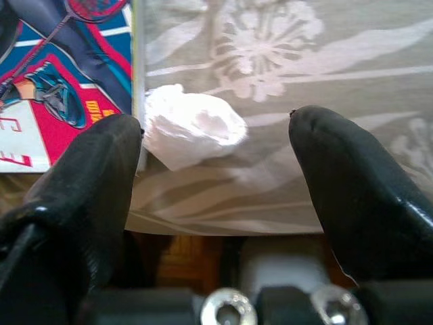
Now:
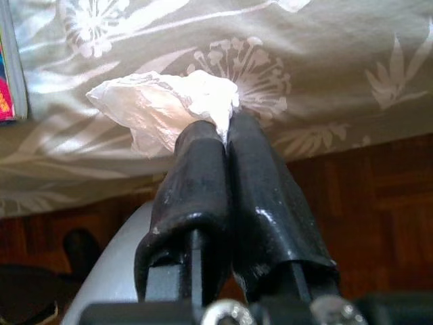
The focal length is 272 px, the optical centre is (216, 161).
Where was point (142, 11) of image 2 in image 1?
[342, 42]
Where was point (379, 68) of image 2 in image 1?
out of view
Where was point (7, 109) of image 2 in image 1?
hidden
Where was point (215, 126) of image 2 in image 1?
moved
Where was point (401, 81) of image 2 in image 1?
out of view
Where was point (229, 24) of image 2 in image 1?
out of view
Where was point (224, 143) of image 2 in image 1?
moved
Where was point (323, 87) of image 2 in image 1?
out of view
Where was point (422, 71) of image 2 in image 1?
out of view
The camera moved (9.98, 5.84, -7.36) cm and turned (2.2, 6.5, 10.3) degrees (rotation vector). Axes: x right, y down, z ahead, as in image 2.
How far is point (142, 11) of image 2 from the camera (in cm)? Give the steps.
Match in image 1: (342, 42)
Lens distortion: small
Without the rotation = (342, 42) rotated by (-2.2, -6.5, -10.3) degrees = (284, 42)
Parallax in x = 284 - 142 = 142 px
Pixels from centre = 284 - 216 = 68 px
Depth = (focal length × move right - pixels from centre × move ahead) / parallax = (272 × 9.98 - 68 × (-7.36)) / 142 = (2714.56 - (-500.48)) / 142 = 3215.04 / 142 = 22.6 cm
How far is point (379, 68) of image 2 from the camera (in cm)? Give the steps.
Match in image 1: out of view, so can't triangulate
Depth ≈ 23.8 cm
